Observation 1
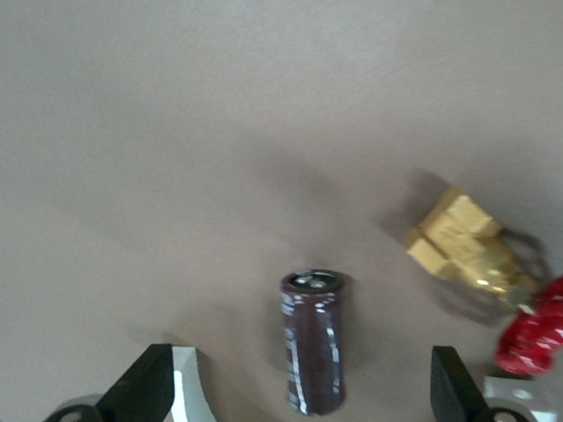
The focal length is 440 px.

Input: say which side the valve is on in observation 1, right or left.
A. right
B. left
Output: A
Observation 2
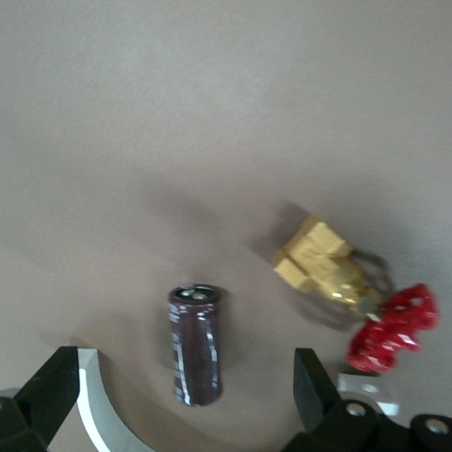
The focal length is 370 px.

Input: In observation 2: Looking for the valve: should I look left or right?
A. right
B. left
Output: A
